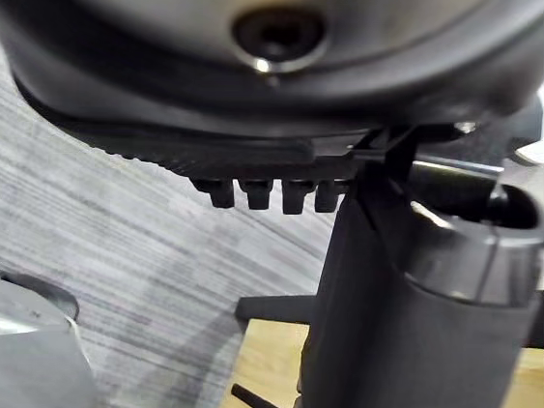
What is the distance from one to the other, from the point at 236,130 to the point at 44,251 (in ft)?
2.109

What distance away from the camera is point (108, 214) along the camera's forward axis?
587mm

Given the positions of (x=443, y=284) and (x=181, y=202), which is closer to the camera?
(x=443, y=284)

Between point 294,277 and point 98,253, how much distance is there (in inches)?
17.68

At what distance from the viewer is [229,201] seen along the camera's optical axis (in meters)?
0.123

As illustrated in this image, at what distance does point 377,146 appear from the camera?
0.062 m

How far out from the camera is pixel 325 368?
0.200 feet

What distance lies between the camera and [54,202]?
552 millimetres

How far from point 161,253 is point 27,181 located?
26.9 cm

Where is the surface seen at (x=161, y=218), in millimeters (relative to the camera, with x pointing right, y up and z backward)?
(-237, -32, -628)

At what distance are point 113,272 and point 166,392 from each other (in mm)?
283

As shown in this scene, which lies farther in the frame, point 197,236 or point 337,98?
point 197,236

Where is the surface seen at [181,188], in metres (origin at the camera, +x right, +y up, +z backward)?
(-0.200, 0.034, -0.646)

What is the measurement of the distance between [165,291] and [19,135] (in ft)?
1.297

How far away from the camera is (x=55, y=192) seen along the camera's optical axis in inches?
21.81

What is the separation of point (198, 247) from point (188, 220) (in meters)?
0.066

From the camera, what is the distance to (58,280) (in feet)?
1.763

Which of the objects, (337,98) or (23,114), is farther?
(23,114)

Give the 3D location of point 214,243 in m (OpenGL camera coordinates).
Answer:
(-0.135, -0.093, -0.672)

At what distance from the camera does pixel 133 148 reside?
6.7cm

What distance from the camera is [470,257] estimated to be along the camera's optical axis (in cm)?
4.1
